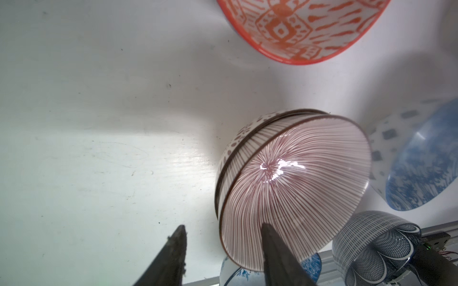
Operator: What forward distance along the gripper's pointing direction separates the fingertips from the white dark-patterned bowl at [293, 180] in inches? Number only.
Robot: 2.3
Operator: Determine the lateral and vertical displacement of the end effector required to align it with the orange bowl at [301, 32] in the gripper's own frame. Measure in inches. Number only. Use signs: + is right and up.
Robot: [2.1, 4.0]
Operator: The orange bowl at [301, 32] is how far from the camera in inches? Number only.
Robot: 4.5
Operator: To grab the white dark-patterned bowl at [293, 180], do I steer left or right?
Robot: right
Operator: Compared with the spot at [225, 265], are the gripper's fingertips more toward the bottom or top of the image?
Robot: top
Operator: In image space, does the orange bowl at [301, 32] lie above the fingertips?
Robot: yes
